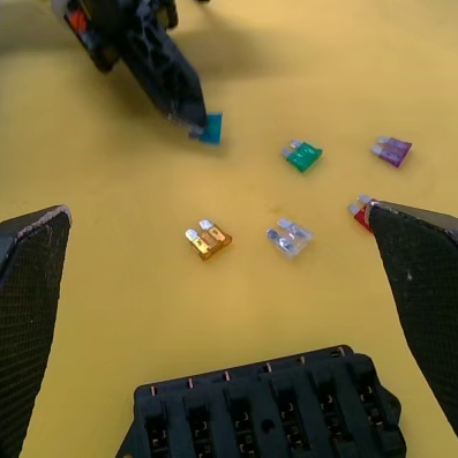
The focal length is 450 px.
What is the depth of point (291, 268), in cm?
22.7
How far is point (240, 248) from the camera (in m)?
0.233
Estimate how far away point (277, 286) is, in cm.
22.1
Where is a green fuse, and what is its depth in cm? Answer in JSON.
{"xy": [303, 155], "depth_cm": 26.1}
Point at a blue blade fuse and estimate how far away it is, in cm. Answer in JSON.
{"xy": [291, 239], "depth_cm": 23.1}
